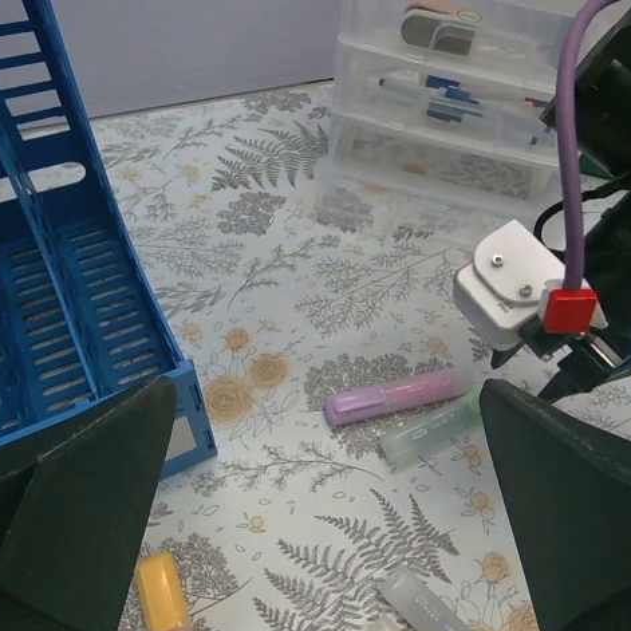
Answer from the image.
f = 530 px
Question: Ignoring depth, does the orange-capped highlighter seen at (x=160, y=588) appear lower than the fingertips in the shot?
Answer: yes

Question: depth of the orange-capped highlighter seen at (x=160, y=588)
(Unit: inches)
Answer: 12.1

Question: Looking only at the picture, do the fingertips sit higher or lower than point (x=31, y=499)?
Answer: higher

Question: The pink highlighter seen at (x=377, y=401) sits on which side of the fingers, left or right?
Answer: right

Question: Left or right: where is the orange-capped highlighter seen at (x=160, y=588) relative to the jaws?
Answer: left

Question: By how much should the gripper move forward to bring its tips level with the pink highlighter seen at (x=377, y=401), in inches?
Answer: 4.9

